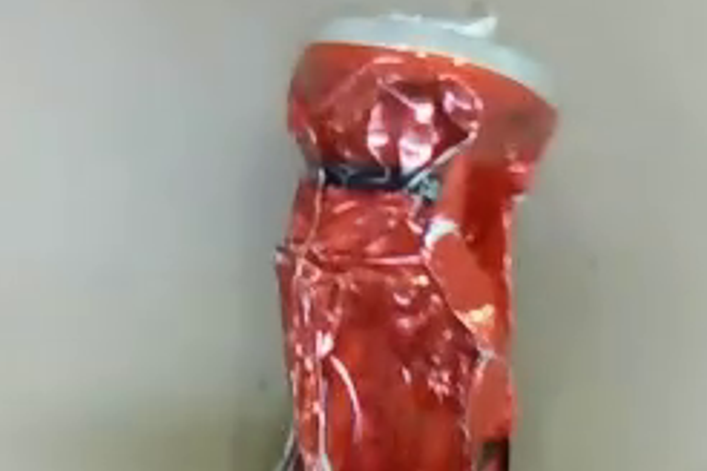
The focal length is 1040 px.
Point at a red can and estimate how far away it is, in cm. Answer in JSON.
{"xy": [398, 386], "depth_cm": 19.1}
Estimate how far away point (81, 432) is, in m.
0.23
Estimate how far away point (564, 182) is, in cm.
22.6
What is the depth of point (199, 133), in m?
0.22
